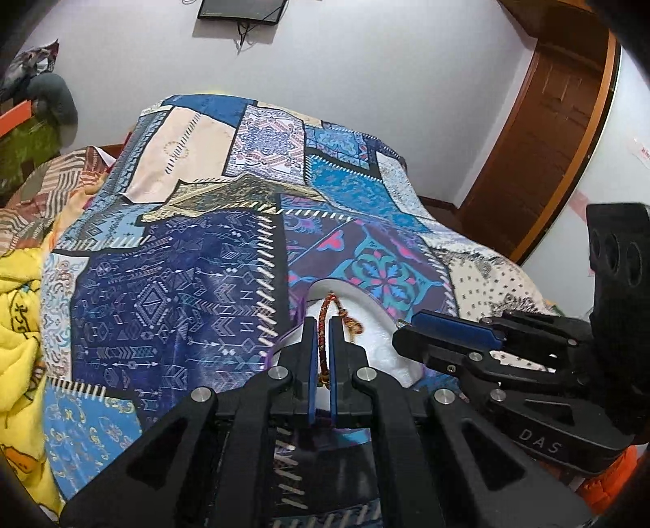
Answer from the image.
1. Point (x=440, y=193) closer than point (x=155, y=299)? Return JSON.
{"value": false}
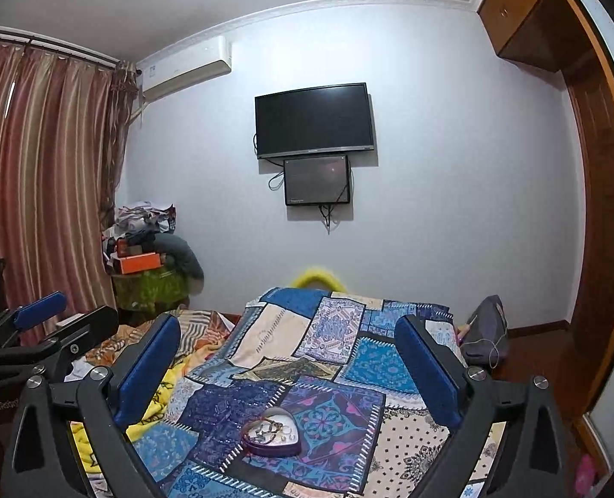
2. Point (x=161, y=219) closer than point (x=251, y=423)? Return JSON.
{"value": false}
